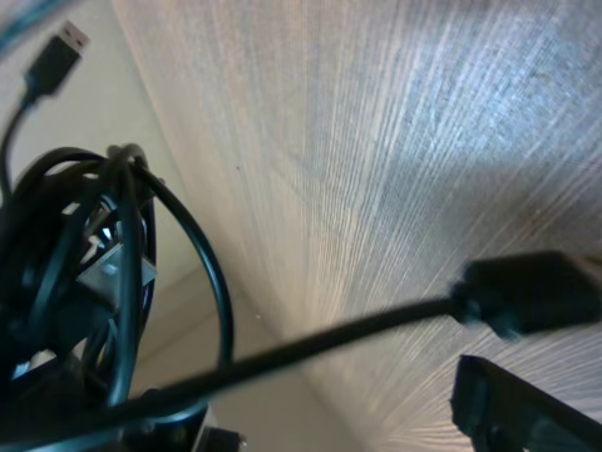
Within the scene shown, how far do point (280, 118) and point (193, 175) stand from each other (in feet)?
1.17

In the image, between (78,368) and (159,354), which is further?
(159,354)

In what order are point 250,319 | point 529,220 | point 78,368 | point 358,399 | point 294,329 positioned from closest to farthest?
point 78,368 → point 529,220 → point 358,399 → point 294,329 → point 250,319

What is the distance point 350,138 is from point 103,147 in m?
0.46

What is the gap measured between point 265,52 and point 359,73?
75 mm

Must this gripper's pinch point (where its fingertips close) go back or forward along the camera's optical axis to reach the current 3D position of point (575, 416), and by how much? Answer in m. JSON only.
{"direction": "back", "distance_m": 0.026}

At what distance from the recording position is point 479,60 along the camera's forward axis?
0.13m

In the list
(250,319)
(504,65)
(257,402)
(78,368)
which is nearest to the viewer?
(78,368)

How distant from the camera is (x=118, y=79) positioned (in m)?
0.49

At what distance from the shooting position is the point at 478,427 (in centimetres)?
8.9

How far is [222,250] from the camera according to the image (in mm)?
763

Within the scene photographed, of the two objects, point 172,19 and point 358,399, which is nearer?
point 172,19

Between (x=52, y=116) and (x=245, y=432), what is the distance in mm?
638

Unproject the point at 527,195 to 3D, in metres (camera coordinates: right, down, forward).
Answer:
(0.076, -0.010, 0.141)

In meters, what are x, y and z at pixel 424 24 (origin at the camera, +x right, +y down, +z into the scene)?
(0.040, -0.065, 0.134)

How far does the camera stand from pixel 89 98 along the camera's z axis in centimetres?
48.7

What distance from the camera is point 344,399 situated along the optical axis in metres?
0.62

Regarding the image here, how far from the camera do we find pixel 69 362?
85 millimetres

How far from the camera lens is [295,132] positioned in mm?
250

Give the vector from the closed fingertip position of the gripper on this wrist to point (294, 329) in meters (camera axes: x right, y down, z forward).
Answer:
(-0.005, 0.125, 0.533)

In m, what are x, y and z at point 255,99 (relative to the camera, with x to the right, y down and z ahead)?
(-0.031, -0.084, 0.269)

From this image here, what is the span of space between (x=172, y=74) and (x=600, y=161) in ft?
1.20

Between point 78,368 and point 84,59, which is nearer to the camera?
point 78,368

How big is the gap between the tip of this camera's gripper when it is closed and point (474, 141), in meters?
0.11

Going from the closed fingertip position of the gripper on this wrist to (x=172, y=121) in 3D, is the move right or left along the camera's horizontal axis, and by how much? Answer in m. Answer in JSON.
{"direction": "left", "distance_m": 0.154}

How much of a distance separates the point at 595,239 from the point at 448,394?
0.20 m

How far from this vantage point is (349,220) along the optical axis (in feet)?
0.85
